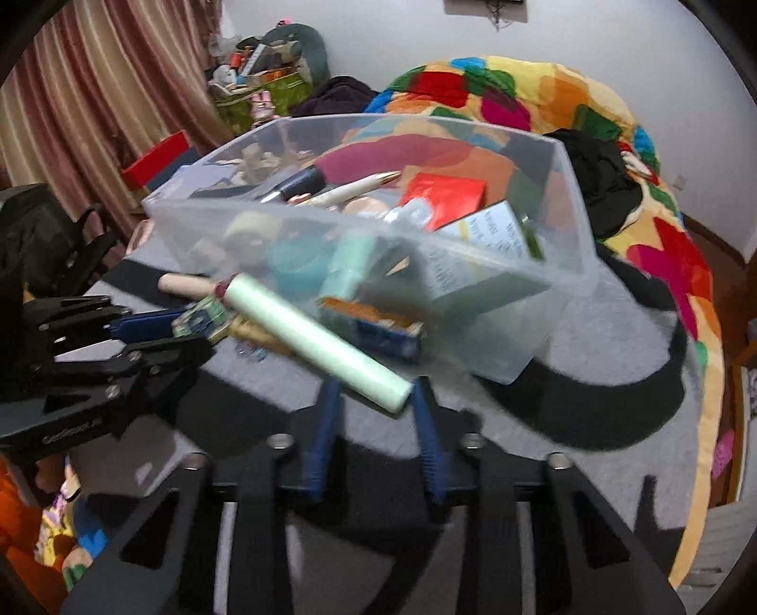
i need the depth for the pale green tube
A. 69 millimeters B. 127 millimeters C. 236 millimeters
B
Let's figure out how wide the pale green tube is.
17 millimeters
